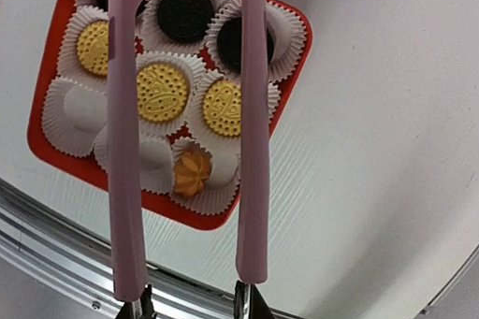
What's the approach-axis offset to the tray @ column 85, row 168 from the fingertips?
17.1 centimeters
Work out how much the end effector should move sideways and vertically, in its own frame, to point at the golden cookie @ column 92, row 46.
Left: 8.5 centimeters, then up: 4.2 centimeters
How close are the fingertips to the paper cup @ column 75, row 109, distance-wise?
23.7 centimeters
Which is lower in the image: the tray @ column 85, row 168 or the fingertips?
The fingertips
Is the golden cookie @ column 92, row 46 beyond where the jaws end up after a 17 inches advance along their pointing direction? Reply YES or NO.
NO
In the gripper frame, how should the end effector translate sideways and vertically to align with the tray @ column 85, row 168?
Left: 9.3 centimeters, then down: 5.8 centimeters
